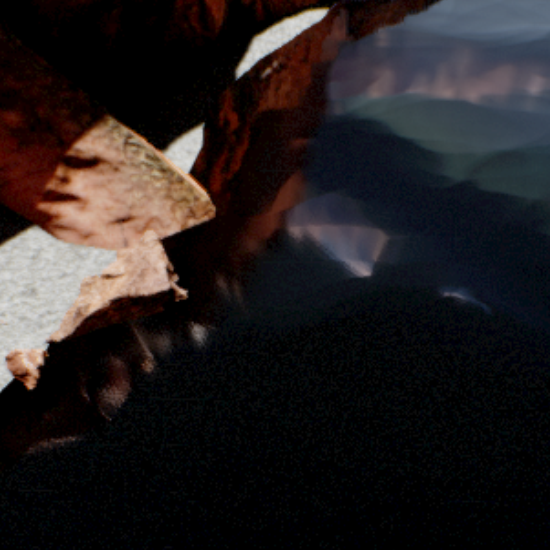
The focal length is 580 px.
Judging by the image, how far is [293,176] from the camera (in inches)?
626

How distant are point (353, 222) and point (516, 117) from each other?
25.7ft

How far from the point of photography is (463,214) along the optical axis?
14124mm

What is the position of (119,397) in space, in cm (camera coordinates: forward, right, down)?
(977, -257, 212)

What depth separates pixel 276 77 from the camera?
70.2 ft

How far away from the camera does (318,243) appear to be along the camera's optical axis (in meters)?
13.3

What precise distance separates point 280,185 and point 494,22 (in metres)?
16.0

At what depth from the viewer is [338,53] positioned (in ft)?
76.4

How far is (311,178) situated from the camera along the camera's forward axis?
621 inches

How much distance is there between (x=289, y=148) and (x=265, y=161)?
0.95m

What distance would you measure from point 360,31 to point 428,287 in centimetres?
1646

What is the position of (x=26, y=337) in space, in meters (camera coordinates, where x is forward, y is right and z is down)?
(10.97, -4.48, 1.24)

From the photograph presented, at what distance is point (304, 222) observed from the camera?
46.2 ft

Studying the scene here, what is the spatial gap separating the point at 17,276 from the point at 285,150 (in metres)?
8.11

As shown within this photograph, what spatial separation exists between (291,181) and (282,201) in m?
1.02

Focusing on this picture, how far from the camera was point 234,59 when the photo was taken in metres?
22.5

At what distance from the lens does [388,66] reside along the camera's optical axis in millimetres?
22136

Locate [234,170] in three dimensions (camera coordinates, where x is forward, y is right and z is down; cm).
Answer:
(1621, -96, -251)
